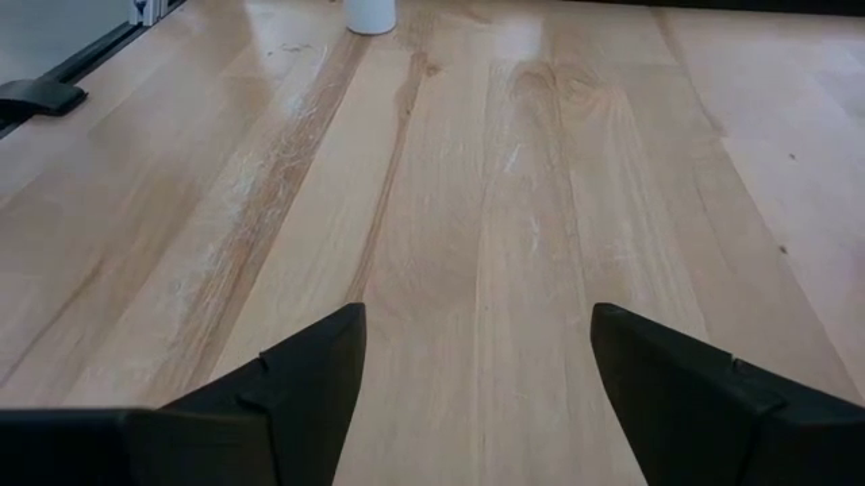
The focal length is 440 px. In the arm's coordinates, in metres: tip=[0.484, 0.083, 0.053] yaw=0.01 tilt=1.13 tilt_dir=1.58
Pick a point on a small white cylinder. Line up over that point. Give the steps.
Small white cylinder: pixel (376, 22)
Spot straight below the gripper: (465, 414)
Offset right in the picture ≈ -0.057 m
Offset up in the picture ≈ 0.303 m
Picture right, in the arm's axes = (cos(yaw), sin(yaw)) = (cos(0.01), sin(0.01)) = (1.000, 0.010)
Picture up, in the arm's axes = (-sin(yaw), cos(yaw)) = (-0.010, 1.000)
Move = offset right × picture right + offset up × picture up = -0.057 × (1.000, 0.010) + 0.303 × (-0.010, 1.000) = (-0.060, 0.302) m
New position = tip + move = (0.484, 0.083) + (-0.060, 0.302) = (0.424, 0.385) m
Distance to move = √((-0.060)² + 0.302²) = 0.308 m
Lined up before the move (within 0.02 m)? 0.308 ≥ 0.02, so no
